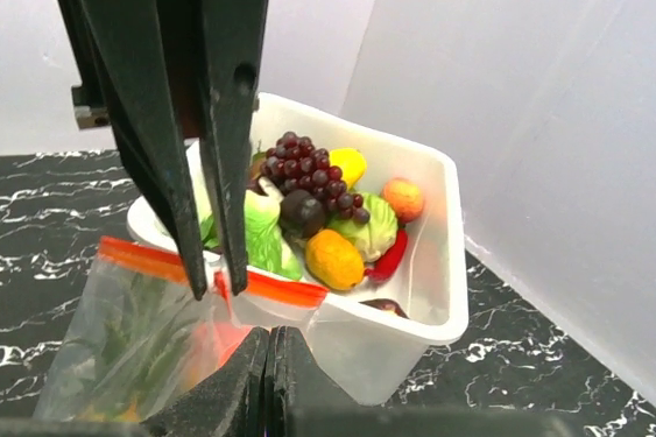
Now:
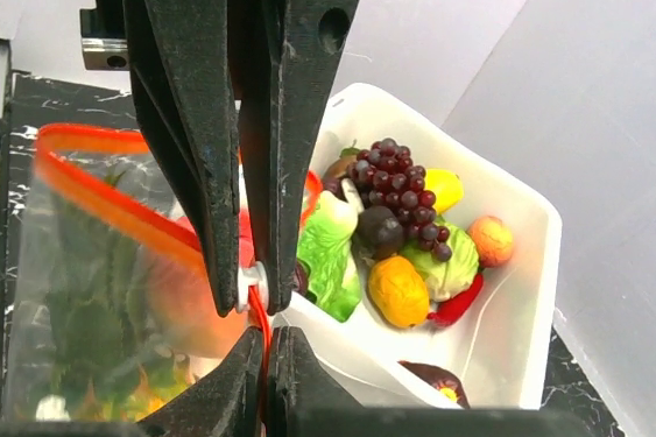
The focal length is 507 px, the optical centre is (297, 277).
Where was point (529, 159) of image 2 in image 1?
[419, 125]
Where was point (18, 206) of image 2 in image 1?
out of view
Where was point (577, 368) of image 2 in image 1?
[509, 290]
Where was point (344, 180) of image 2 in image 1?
[260, 178]
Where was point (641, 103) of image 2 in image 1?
[491, 52]
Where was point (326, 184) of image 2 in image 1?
[246, 186]
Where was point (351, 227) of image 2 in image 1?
[275, 213]
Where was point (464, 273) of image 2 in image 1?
[386, 229]
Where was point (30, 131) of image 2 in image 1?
out of view
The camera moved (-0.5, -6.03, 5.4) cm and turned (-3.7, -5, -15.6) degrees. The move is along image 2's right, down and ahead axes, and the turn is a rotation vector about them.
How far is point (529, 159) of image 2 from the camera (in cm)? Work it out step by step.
Same point in image 1: (419, 125)
Lens distortion: small
Corrected for the turn = (419, 125) rotated by (3.7, 5, 15.6) degrees = (513, 131)
Disparity in y = 131 − 159 = -28 px
Pixels from centre = 131 − 277 = -146 px
Depth = (focal length × move down − pixels from centre × move ahead) ÷ disparity = (507 × (-6.03) − (-146) × 5.4) ÷ (-28) = (-3057.21 − (-788.4)) ÷ (-28) = -2268.81 ÷ (-28) = 81.0 cm
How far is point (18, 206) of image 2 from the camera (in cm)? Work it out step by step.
Same point in image 1: out of view, so can't triangulate
Depth by eye ≈ 50.9 cm
